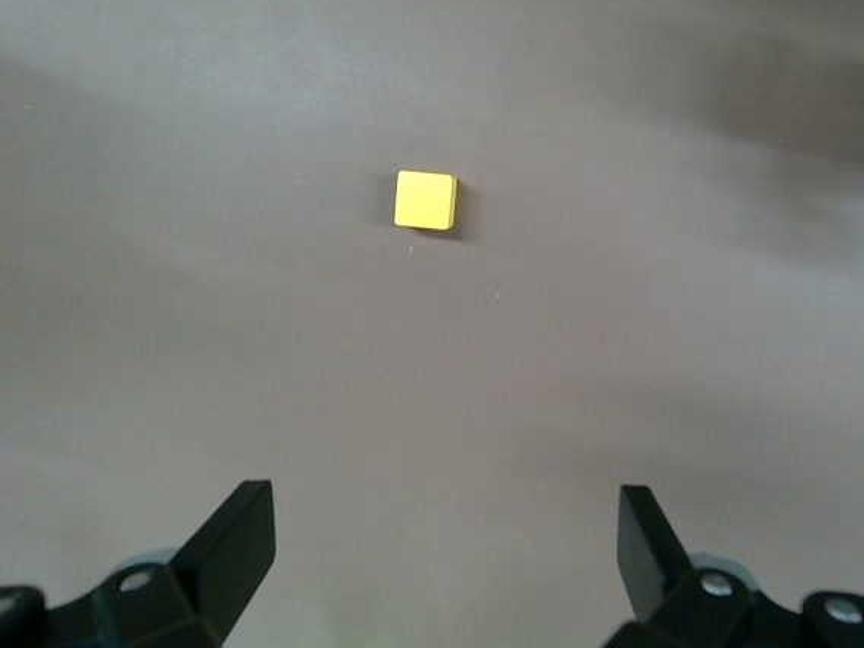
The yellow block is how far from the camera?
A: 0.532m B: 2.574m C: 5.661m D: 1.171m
A
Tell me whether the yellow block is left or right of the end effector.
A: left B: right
A
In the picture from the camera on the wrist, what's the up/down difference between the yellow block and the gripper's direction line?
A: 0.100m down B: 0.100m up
B
